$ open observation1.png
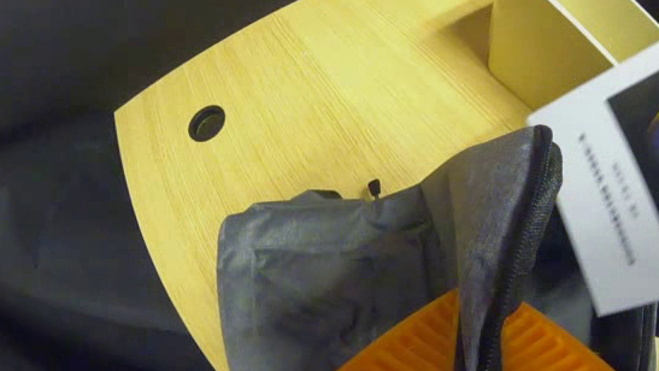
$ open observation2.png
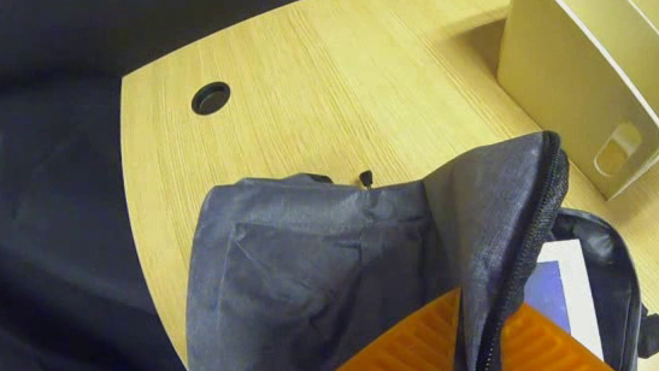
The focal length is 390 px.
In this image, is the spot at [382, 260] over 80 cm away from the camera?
no
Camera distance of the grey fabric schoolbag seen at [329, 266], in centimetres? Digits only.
33.1
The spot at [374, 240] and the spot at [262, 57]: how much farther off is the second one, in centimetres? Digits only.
17.1
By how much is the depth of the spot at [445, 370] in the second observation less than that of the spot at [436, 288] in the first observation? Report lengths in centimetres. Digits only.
21.8
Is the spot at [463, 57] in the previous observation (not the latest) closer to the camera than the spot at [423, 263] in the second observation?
no
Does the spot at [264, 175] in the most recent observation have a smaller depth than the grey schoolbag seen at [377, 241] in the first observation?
no
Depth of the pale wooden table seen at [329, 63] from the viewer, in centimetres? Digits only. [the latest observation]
47.6
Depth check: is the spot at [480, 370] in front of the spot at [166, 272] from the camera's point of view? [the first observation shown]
yes
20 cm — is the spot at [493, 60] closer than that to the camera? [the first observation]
no
